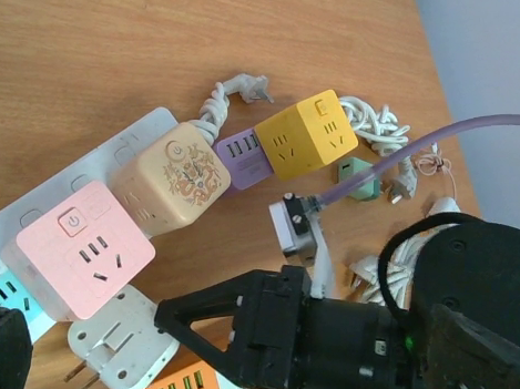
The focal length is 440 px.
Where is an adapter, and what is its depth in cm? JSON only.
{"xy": [83, 249], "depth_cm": 23.7}
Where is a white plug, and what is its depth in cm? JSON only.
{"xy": [120, 344], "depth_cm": 27.9}
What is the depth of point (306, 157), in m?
0.376
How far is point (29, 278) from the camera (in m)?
0.246
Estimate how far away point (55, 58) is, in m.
0.354
